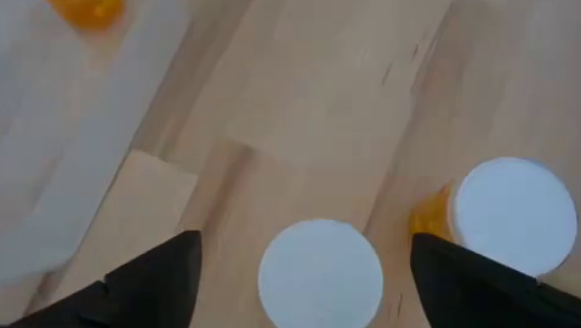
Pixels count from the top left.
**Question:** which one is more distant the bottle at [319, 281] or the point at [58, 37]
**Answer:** The point at [58, 37].

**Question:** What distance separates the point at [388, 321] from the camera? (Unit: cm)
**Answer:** Approximately 20.0 cm.

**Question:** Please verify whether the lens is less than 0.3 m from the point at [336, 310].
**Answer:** Yes.

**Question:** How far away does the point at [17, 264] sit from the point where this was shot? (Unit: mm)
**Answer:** Approximately 198 mm.

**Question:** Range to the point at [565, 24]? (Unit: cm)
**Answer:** Approximately 24.3 cm.

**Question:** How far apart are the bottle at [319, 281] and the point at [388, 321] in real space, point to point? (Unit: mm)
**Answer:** Approximately 82 mm.

